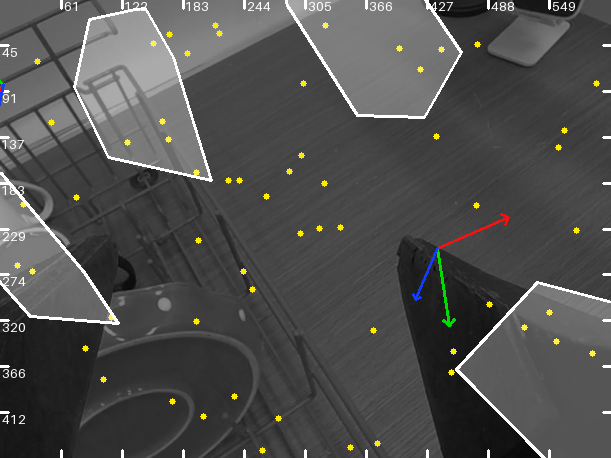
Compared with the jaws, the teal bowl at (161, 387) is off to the left.
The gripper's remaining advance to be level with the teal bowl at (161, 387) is 0.9 cm.
